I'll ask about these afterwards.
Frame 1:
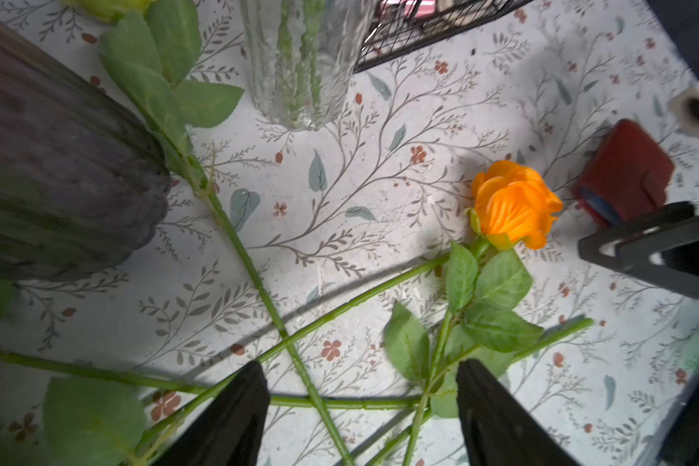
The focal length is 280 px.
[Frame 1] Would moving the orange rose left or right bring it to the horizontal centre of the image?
left
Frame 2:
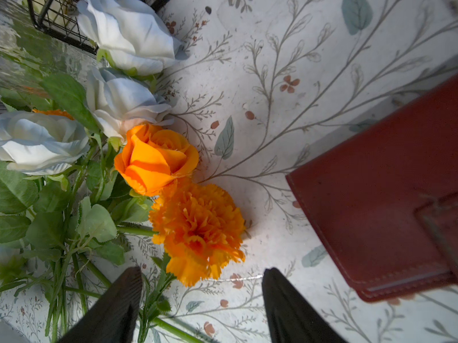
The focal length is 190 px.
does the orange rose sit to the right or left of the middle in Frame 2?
left
